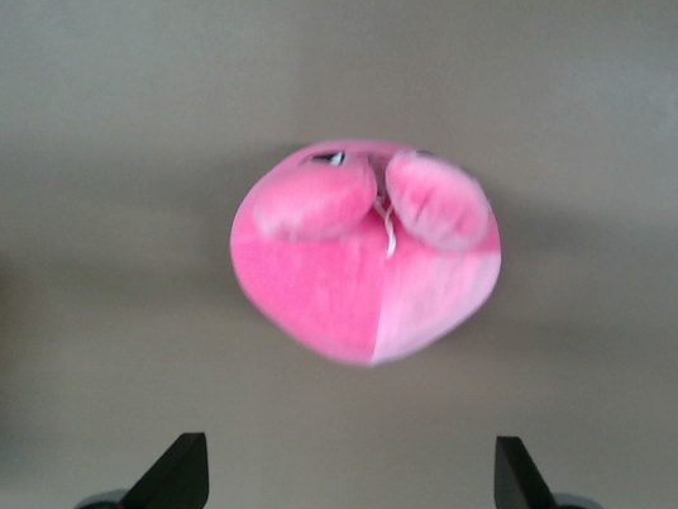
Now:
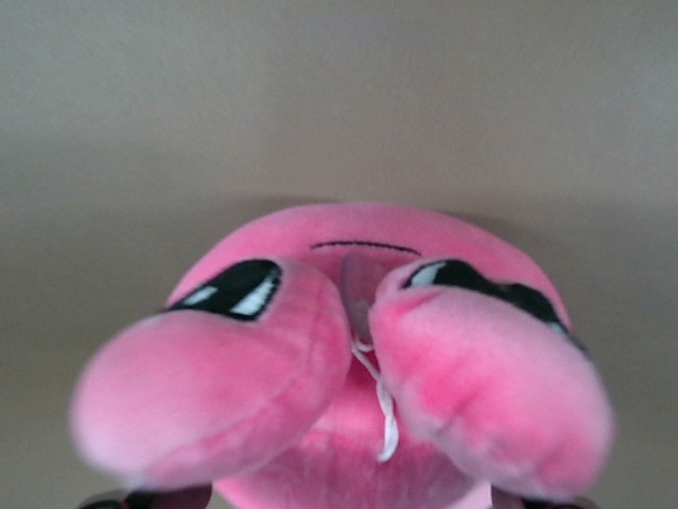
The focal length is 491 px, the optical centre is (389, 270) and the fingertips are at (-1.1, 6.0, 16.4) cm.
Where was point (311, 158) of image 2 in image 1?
[328, 117]
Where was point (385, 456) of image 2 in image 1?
[389, 251]
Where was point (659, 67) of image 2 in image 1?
[560, 62]
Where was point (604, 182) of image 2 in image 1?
[524, 139]
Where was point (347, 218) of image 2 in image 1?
[363, 143]
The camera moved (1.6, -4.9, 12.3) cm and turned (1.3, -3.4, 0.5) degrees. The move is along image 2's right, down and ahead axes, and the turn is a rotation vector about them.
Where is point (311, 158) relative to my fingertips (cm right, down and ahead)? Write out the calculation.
In image 1: (328, 117)
Lens distortion: small
Corrected for the turn = (328, 117) rotated by (-1.3, 3.4, -0.5) degrees = (356, 130)
Disparity in x = 356 − 311 = 45 px
Pixels from centre = 356 − 389 = -33 px
Depth = (focal length × move right − pixels from centre × move ahead) / disparity = (491 × 1.6 − (-33) × 12.3) / 45 = (785.6 − (-405.9)) / 45 = 1191.5 / 45 = 26.5 cm
Right of the camera = (x − centre x) × depth / focal length = (311 − 389) × 26.5 / 491 = -4.2 cm
Down from the camera = (y − centre y) × depth / focal length = (158 − 270) × 26.5 / 491 = -6.0 cm
From the fingertips = (right, down, depth) − fingertips = (-4.2, -6.0, 26.5) − (-1.1, 6.0, 16.4) = (-3.1, -12.0, 10.1) cm
Between the fingers? no
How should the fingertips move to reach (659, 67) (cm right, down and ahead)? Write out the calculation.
In image 1: (560, 62)
Lens distortion: small
Corrected for the turn = (560, 62) rotated by (-1.3, 3.4, -0.5) degrees = (590, 69)
Disparity in x = 590 − 659 = -69 px
Pixels from centre = 590 − 389 = 201 px
Depth = (focal length × move right − pixels from centre × move ahead) / disparity = (491 × 1.6 − 201 × 12.3) / (-69) = (785.6 − 2472.3) / (-69) = -1686.7 / (-69) = 24.4 cm
Right of the camera ≈ 13.7 cm
Down from the camera ≈ -10.2 cm
From the fingertips = (right, down, depth) − fingertips = (13.7, -10.2, 24.4) − (-1.1, 6.0, 16.4) = (14.8, -16.2, 8.0) cm
Between the fingers? no
